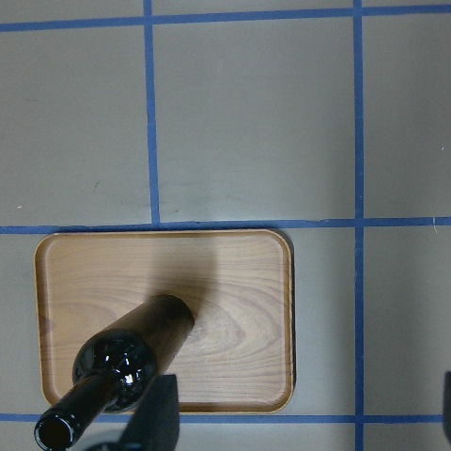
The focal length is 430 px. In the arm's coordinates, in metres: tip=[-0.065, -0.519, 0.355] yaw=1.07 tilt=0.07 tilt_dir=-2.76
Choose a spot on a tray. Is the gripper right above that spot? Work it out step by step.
Tray: pixel (232, 365)
Where the gripper would land: (300, 255)
Offset right in the picture: about -0.084 m
Offset up in the picture: about -0.135 m
Picture right, in the arm's axes = (cos(yaw), sin(yaw)) = (cos(1.07), sin(1.07)) = (0.480, 0.877)
Picture up, in the arm's axes = (-sin(yaw), cos(yaw)) = (-0.877, 0.480)
Move = offset right * picture right + offset up * picture up = -0.084 * (0.480, 0.877) + (-0.135) * (-0.877, 0.480) = (0.078, -0.138) m
Goal = tip + move = (-0.065, -0.519) + (0.078, -0.138) = (0.013, -0.657) m
Distance to move = sqrt(0.078^2 + (-0.138)^2) = 0.159 m
Lined up (within 0.02 m)? 0.159 >= 0.02, so no
